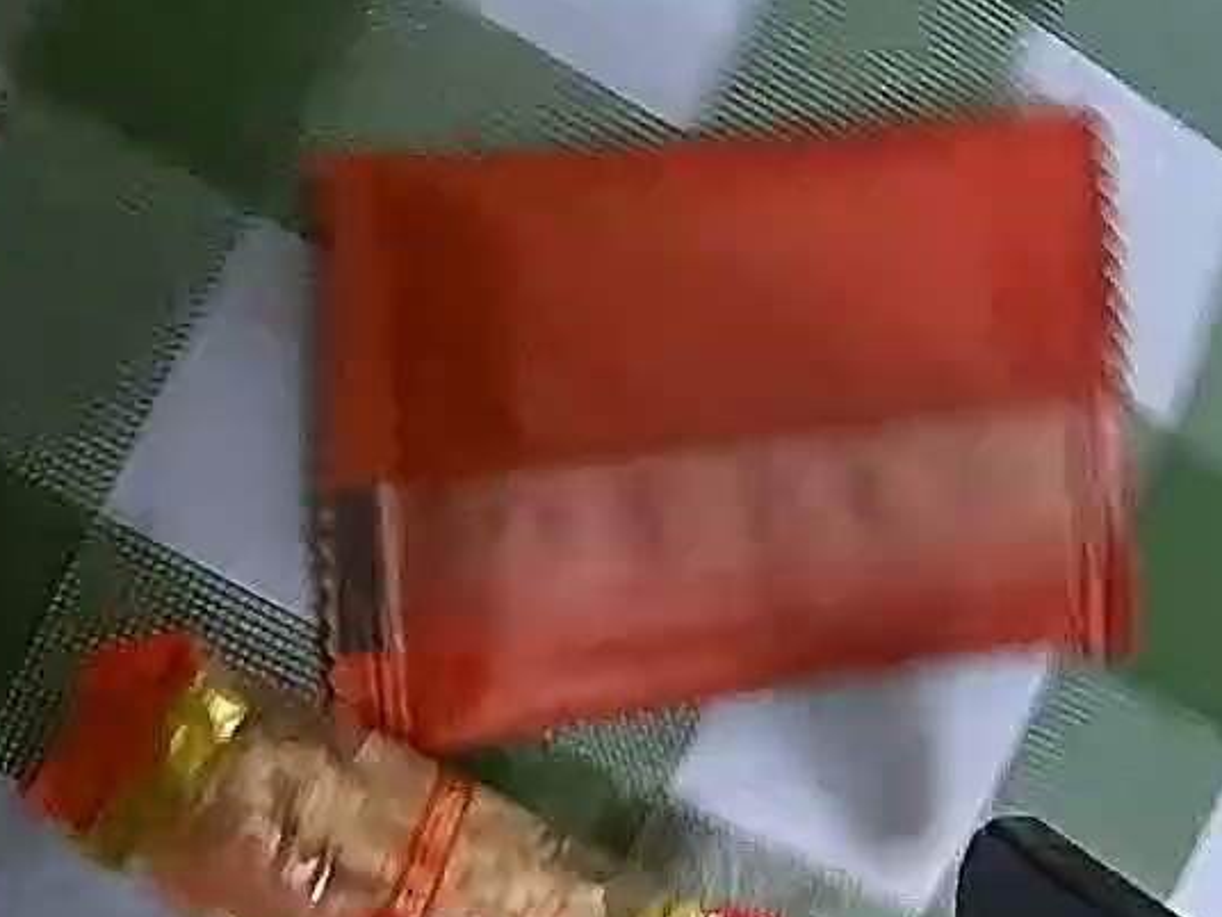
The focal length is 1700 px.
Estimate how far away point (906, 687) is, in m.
0.160
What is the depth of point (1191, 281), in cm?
16.4
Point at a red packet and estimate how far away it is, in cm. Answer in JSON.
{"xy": [701, 418], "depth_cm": 15.0}
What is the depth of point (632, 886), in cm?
15.1
